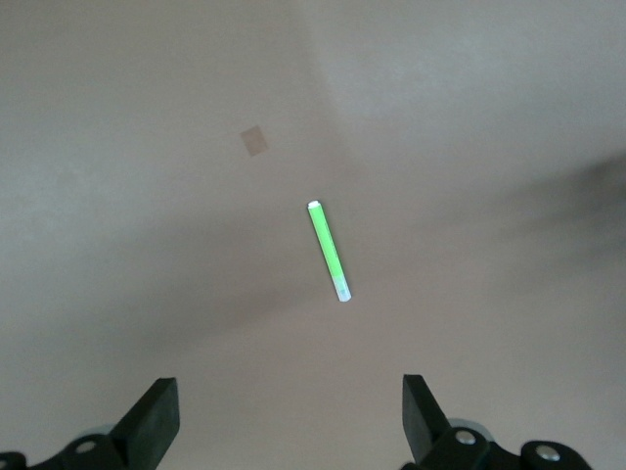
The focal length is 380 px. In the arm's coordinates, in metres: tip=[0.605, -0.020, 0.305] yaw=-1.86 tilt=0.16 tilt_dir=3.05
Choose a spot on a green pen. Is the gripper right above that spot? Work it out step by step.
Green pen: at (316, 212)
Where the gripper would land: (299, 228)
Gap right in the picture ≈ 0.021 m
Gap up in the picture ≈ 0.022 m
Picture right, in the arm's axes = (cos(yaw), sin(yaw)) = (cos(-1.86), sin(-1.86)) = (-0.285, -0.958)
Picture up, in the arm's axes = (-sin(yaw), cos(yaw)) = (0.958, -0.285)
Move = gap right · picture right + gap up · picture up = 0.021 · (-0.285, -0.958) + 0.022 · (0.958, -0.285) = (0.015, -0.026) m
Target = tip + move = (0.605, -0.020) + (0.015, -0.026) = (0.620, -0.046) m
Distance to move = √(0.015² + (-0.026)²) = 0.030 m
Lined up (within 0.02 m)? 0.030 ≥ 0.02, so no
